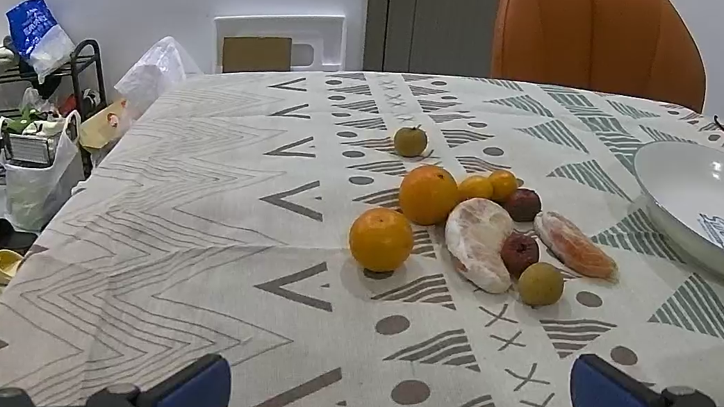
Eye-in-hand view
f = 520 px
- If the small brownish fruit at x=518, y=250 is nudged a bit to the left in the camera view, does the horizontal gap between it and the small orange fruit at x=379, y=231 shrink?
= yes
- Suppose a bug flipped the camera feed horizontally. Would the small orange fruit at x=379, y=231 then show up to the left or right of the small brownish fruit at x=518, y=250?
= right
